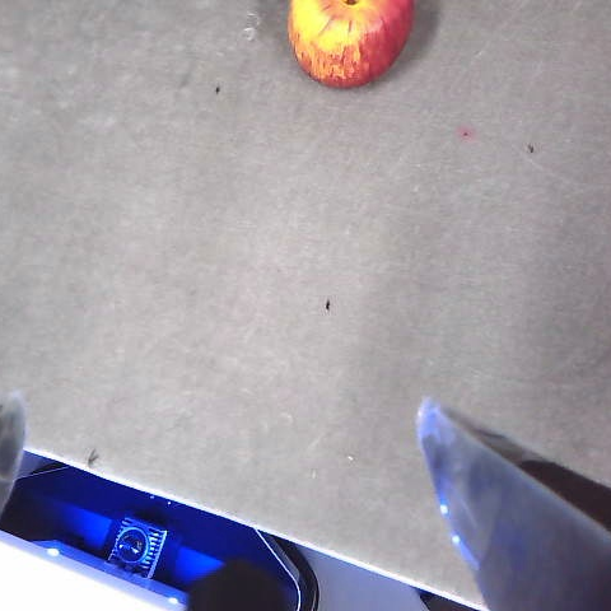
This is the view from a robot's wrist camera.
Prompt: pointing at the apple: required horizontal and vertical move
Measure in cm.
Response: right: 6.6 centimetres, up: 9.2 centimetres

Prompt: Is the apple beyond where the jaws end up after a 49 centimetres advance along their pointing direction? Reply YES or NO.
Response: NO

